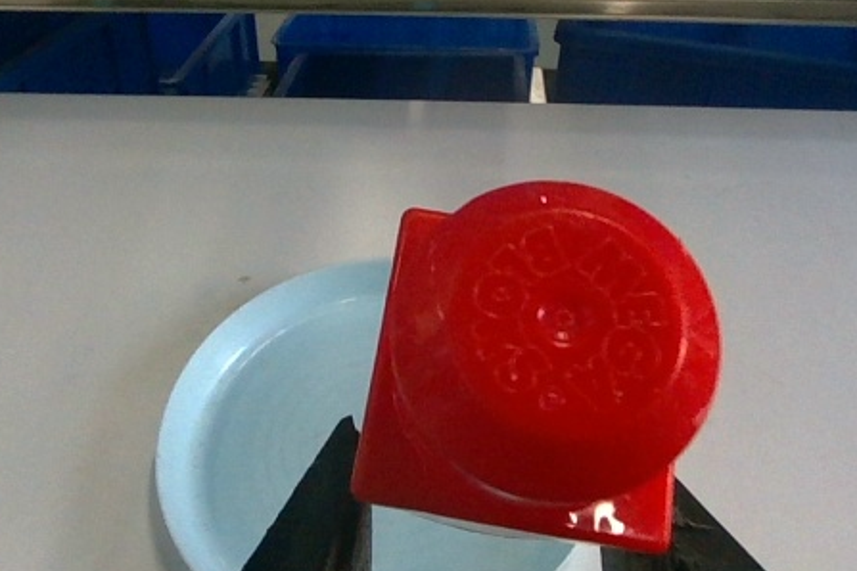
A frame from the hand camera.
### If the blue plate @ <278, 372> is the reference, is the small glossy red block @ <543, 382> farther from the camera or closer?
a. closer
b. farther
a

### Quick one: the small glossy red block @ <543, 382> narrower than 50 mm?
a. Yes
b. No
a

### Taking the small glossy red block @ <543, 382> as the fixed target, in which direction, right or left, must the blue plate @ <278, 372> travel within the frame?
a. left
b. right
b

